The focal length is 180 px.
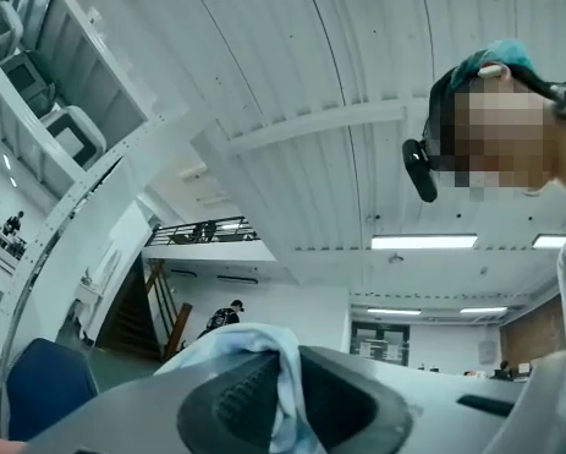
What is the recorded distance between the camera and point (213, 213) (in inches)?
325.61

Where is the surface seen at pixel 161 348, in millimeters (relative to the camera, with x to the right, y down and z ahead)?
(-2543, 2410, 2903)

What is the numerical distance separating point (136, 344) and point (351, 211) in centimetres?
425.3

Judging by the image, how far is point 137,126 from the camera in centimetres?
76.1

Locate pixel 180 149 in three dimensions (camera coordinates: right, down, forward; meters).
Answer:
(-0.830, -0.648, 1.380)

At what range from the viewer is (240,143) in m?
1.796

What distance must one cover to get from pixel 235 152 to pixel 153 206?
7.203 metres

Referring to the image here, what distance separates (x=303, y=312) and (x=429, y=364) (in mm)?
4219

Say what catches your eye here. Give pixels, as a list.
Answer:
- blue checked cloth (294, 421)

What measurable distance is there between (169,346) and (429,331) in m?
6.909

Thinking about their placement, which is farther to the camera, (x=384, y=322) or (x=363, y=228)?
(x=384, y=322)

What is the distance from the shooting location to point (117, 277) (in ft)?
7.437

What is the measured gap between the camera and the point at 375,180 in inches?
73.94

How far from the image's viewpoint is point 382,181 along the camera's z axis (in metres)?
1.863

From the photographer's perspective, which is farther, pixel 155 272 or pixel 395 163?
pixel 155 272

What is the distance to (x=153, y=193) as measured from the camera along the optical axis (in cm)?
656.9

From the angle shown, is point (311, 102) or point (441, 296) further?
point (441, 296)

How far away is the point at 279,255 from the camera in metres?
3.140
